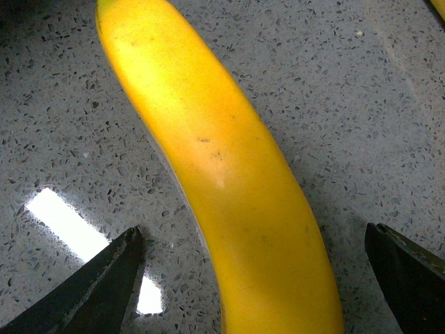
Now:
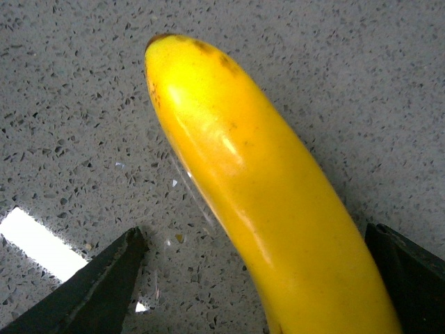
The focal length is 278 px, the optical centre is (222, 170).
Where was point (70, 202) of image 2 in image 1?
[343, 5]
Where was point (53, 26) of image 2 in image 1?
out of view
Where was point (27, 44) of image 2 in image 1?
out of view
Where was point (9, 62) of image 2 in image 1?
out of view
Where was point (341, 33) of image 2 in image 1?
out of view
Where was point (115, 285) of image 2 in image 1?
on the gripper
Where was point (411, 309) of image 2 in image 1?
on the gripper
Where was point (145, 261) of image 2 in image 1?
on the gripper
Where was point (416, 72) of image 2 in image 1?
out of view
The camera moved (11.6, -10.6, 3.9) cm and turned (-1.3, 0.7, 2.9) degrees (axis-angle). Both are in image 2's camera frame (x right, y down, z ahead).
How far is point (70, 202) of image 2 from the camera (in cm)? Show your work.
Match in image 1: (343, 5)
Lens distortion: small
Without the rotation = (343, 5) rotated by (1.3, -0.7, -2.9) degrees = (332, -9)
Parallax in x = 332 - 70 = 262 px
Pixels from centre = 332 - 222 = 110 px
Depth = (focal length * move right - pixels from centre * move ahead) / parallax = (278 * 11.6 - 110 * 3.9) / 262 = (3224.8 - 429) / 262 = 2795.8 / 262 = 10.7 cm
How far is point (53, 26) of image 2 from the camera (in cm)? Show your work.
Match in image 1: out of view, so can't triangulate
Depth by eye ≈ 11.8 cm
